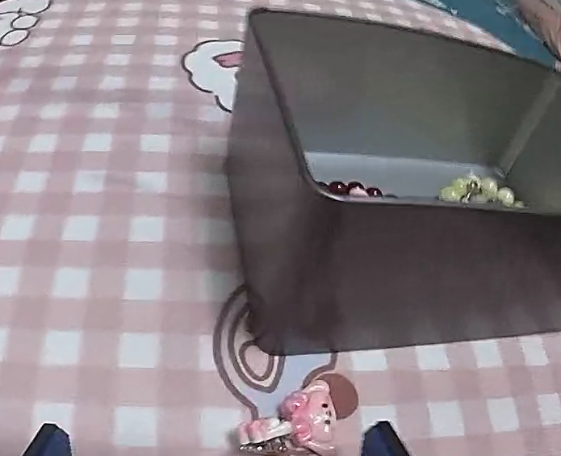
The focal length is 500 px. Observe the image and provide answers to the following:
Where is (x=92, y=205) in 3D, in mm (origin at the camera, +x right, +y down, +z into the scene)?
(-70, -10, 179)

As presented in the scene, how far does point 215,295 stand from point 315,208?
0.070 meters

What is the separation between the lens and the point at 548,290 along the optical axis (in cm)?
15.4

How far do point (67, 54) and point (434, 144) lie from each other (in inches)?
7.79

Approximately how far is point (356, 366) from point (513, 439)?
6.4cm

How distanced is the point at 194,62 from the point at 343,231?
7.27 inches

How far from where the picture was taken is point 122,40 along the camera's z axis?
0.265 m

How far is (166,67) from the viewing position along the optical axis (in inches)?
9.90

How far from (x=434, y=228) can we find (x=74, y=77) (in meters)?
0.200

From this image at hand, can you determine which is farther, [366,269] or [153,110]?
[153,110]

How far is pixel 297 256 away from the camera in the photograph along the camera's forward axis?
11.8 centimetres

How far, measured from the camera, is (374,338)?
0.510 feet

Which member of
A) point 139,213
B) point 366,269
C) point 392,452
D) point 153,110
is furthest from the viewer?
point 153,110

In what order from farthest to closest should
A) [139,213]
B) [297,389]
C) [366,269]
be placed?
[139,213] > [297,389] > [366,269]

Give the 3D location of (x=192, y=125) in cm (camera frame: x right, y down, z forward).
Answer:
(-3.9, -4.7, 22.1)

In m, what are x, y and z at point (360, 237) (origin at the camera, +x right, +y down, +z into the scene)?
(0.018, 0.002, 0.113)

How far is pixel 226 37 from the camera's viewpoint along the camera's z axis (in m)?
0.285

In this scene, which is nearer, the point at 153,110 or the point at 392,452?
the point at 392,452

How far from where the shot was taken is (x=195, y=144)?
213 mm

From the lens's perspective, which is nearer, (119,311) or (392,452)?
(392,452)

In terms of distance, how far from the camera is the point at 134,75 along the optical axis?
0.242 meters

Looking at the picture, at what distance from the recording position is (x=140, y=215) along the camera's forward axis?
18.0 cm

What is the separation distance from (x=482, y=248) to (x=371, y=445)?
58 mm
